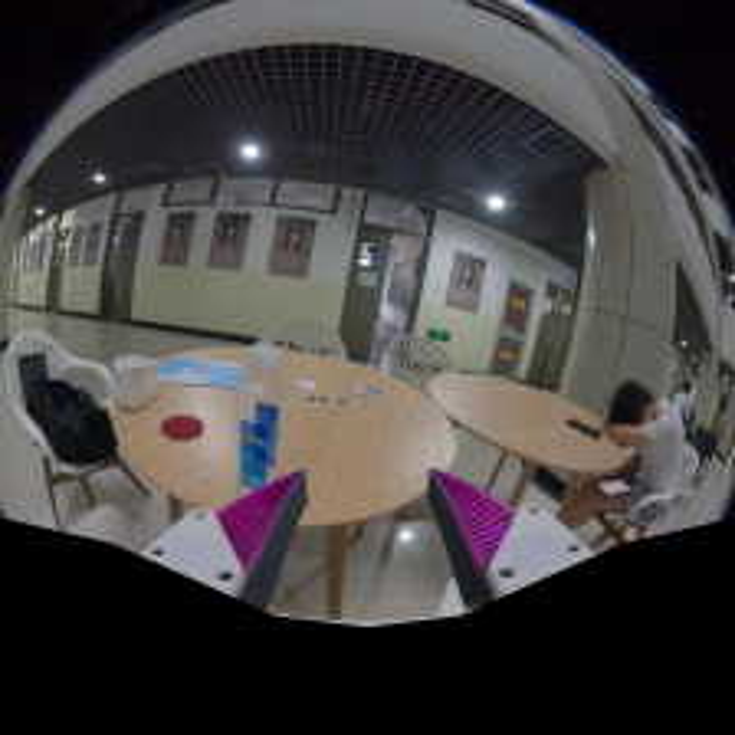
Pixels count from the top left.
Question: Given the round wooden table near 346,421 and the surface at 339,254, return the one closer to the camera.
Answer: The round wooden table near 346,421.

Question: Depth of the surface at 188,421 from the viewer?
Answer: Roughly 48 cm.

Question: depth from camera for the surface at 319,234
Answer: Roughly 392 cm.

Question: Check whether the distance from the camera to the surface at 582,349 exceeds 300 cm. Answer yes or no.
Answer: No.

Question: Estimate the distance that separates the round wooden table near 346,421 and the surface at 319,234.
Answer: Roughly 394 cm.

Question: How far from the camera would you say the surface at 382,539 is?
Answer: Roughly 116 cm.

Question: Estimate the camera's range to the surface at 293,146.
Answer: Roughly 245 cm.

